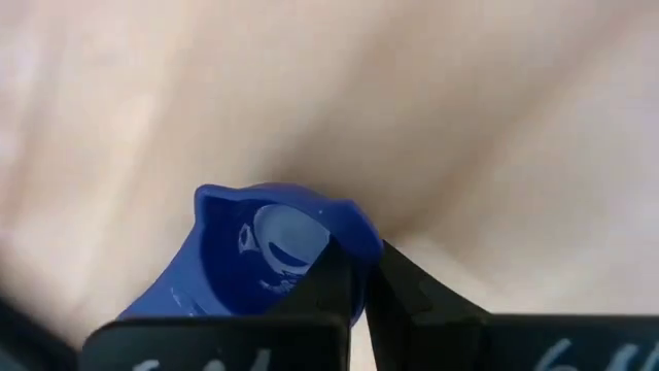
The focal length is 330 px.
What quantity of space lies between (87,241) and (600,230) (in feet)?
0.568

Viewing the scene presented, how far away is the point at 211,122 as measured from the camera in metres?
0.101

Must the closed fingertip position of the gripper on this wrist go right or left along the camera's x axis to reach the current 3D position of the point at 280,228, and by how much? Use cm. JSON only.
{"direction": "left", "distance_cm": 2.6}

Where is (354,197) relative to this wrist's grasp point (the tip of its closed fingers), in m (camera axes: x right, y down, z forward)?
(-0.002, -0.015, -0.010)

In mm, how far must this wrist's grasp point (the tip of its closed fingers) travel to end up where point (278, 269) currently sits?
28

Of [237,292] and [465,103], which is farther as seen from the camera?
[237,292]

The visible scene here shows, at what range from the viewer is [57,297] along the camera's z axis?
0.477ft

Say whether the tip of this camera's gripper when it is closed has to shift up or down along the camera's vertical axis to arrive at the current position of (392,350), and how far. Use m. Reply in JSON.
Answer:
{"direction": "down", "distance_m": 0.017}

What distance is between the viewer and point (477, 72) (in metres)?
0.082

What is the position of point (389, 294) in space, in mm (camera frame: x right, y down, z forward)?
(14, 23, 72)

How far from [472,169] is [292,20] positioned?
0.203ft

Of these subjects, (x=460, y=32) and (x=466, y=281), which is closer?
(x=460, y=32)

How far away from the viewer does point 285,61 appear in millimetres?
90

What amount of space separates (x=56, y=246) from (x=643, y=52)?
0.651 feet

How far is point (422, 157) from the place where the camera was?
9.1 centimetres

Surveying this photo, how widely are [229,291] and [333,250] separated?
0.132 ft

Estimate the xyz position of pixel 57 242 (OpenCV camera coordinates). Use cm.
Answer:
(-10.9, 2.3, 13.3)

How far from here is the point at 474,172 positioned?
0.295 ft

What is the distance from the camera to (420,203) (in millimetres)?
96

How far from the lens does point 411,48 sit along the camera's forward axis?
8.3 cm

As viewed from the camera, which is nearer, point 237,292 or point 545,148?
point 545,148

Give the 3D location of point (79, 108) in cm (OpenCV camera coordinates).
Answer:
(-8.2, -2.6, 10.9)

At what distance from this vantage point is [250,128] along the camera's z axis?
3.89 inches

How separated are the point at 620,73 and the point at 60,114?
0.531ft

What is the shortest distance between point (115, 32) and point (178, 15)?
0.072ft
